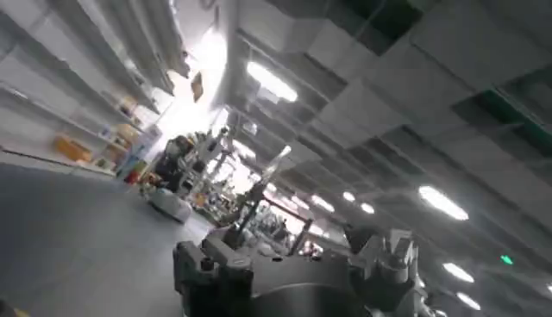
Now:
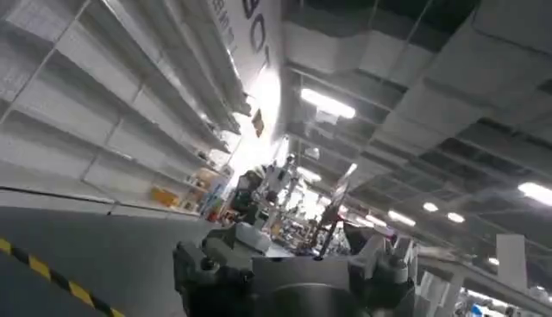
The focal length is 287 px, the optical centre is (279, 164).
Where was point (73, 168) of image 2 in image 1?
out of view
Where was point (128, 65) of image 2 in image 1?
out of view
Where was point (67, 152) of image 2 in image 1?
out of view
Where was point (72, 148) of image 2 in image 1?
out of view
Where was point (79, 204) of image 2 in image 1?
out of view
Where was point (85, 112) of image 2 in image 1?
out of view
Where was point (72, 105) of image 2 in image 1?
out of view
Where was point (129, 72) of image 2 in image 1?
out of view
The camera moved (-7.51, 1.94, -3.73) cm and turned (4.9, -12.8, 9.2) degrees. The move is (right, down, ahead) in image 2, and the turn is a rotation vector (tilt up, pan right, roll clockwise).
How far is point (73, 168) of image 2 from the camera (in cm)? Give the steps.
In image 1: out of view, so can't triangulate
Depth by eye ~ 200.7 cm
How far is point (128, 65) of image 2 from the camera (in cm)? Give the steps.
In image 1: out of view, so can't triangulate
Depth by eye ~ 203.2 cm
